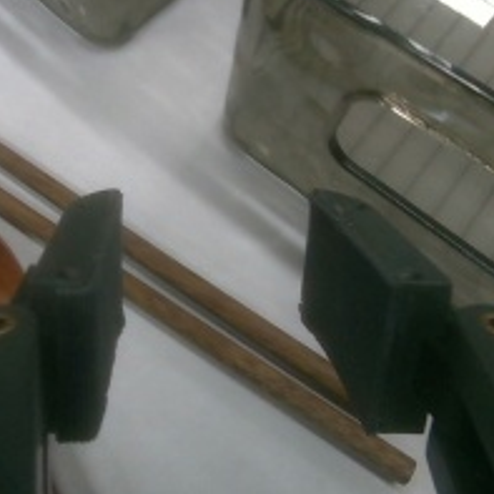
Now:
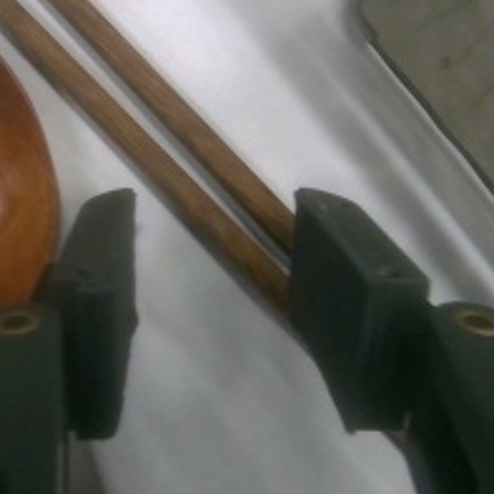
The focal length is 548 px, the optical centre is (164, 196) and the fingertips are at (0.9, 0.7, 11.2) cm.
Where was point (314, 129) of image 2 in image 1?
[220, 222]
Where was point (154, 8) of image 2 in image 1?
[87, 164]
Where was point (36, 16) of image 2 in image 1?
[4, 187]
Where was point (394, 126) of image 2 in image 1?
[279, 207]
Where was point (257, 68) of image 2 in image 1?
[169, 188]
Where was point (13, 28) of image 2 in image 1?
out of view
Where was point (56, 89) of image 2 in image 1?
[27, 235]
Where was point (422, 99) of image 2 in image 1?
[292, 183]
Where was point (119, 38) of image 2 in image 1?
[65, 189]
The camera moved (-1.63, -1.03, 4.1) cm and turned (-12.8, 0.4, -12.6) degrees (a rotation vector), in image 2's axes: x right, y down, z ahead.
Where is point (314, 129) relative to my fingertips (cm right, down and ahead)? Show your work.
In image 1: (220, 222)
Lens distortion: small
Corrected for the turn = (220, 222) rotated by (12.8, -0.4, 12.6) degrees = (223, 111)
Shift in x = 223 - 314 = -91 px
Pixels from centre = 223 - 164 = 59 px
Depth = (focal length * move right - pixels from centre * move ahead) / shift = (548 * (-1.63) - 59 * 4.1) / (-91) = (-893.24 - 241.9) / (-91) = -1135.14 / (-91) = 12.5 cm
Right of the camera = (x - centre x) * depth / focal length = (314 - 164) * 12.5 / 548 = 3.4 cm
Down from the camera = (y - centre y) * depth / focal length = (129 - 196) * 12.5 / 548 = -1.5 cm
Offset = (right, down, depth) - fingertips = (3.4, -1.5, 12.5) - (0.9, 0.7, 11.2) = (2.5, -2.2, 1.3) cm
Would the fingertips close on that exact spot? no
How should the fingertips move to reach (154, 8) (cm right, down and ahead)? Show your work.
In image 1: (87, 164)
Lens distortion: small
Corrected for the turn = (87, 164) rotated by (12.8, -0.4, 12.6) degrees = (103, 21)
Shift in x = 103 - 154 = -51 px
Pixels from centre = 103 - 164 = -61 px
Depth = (focal length * move right - pixels from centre * move ahead) / shift = (548 * (-1.63) - (-61) * 4.1) / (-51) = (-893.24 - (-250.1)) / (-51) = -643.14 / (-51) = 12.6 cm
Right of the camera = (x - centre x) * depth / focal length = (154 - 164) * 12.6 / 548 = -0.2 cm
Down from the camera = (y - centre y) * depth / focal length = (8 - 196) * 12.6 / 548 = -4.3 cm
Offset = (right, down, depth) - fingertips = (-0.2, -4.3, 12.6) - (0.9, 0.7, 11.2) = (-1.1, -5.0, 1.4) cm
Would the fingertips close on that exact spot? no
